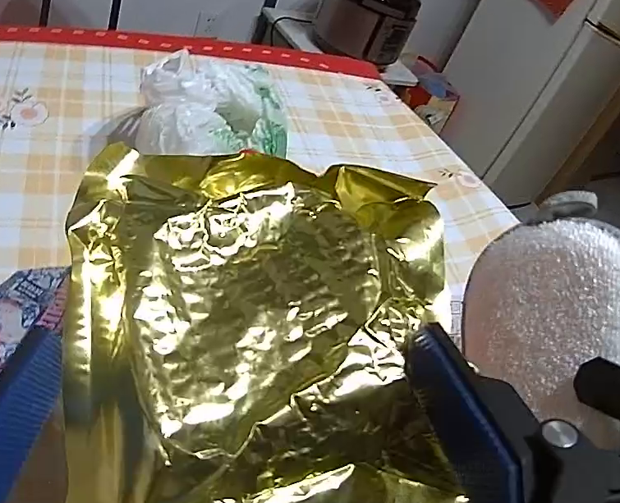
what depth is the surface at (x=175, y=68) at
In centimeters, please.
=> 40.7 centimetres
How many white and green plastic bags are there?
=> There is one white and green plastic bag.
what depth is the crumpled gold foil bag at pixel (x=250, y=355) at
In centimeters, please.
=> 11.2 centimetres
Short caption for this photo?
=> Gripper at a crumpled gold foil packet
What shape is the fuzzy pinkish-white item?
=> Rounded oval
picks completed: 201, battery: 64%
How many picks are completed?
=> 201 picks are completed.
